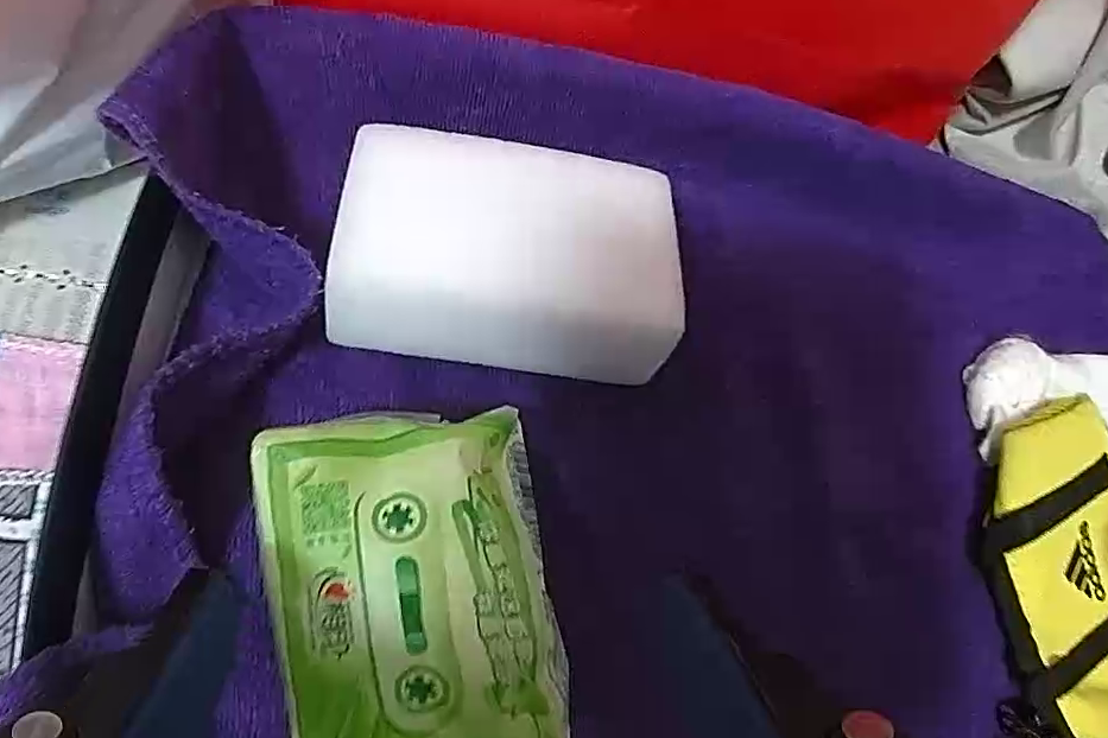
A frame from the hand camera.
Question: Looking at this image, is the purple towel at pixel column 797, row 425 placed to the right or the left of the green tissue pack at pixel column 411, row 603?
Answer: Right.

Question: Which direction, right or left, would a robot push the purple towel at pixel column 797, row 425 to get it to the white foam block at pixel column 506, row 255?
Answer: Left.

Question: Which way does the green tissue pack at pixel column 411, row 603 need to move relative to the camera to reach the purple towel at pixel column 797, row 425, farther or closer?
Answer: Farther.

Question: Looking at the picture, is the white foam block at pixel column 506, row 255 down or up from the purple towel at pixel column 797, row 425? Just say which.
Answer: Up.

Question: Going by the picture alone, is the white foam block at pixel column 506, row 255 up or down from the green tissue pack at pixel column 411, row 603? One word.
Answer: Up.

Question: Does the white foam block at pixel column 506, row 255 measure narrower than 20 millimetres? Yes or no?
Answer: No.

